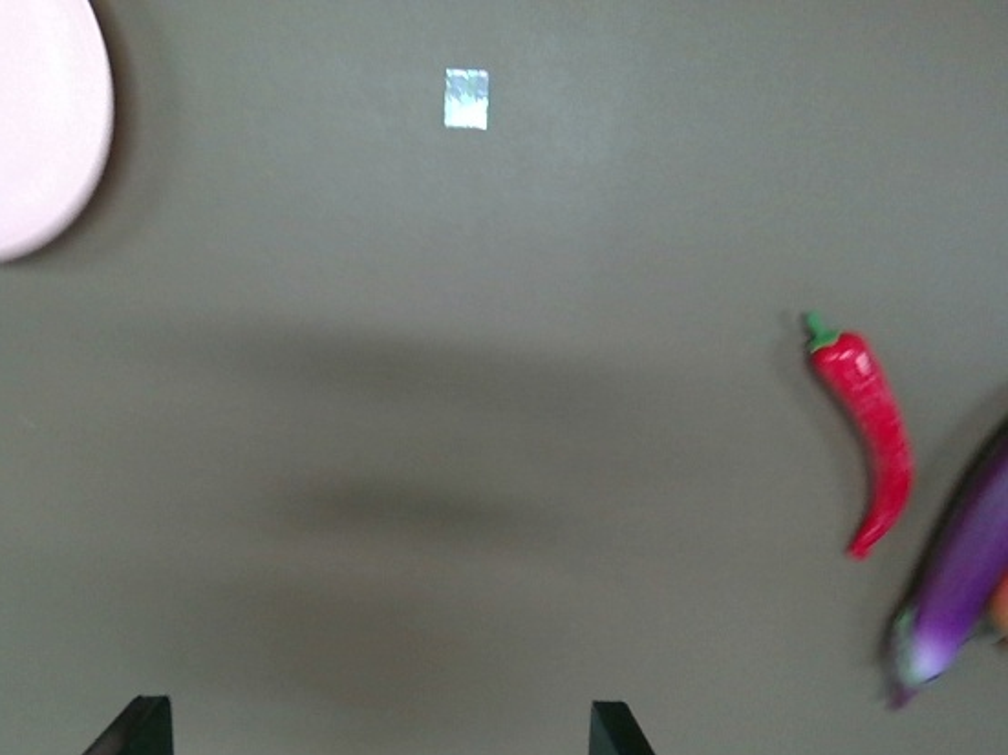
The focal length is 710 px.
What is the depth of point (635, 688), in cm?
52.0
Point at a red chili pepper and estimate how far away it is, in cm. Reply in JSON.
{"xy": [844, 357], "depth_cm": 42.0}
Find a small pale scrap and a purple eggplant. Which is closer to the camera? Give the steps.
Small pale scrap: pixel (465, 101), depth ≈ 40.3 cm
Purple eggplant: pixel (965, 558), depth ≈ 45.0 cm
Comparison: 40.3 < 45.0
Closer to the camera: small pale scrap
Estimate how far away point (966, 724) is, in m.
0.521
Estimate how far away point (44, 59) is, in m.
0.397
